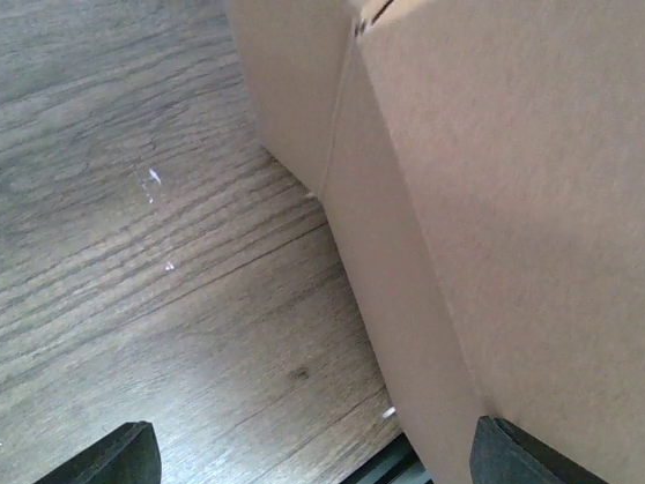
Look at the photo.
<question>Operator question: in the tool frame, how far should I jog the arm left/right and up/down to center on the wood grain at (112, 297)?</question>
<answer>left by 13.1 cm, then down by 6.2 cm</answer>
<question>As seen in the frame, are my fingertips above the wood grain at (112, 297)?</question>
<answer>no</answer>
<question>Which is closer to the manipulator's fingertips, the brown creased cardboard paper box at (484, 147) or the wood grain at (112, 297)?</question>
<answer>the brown creased cardboard paper box</answer>
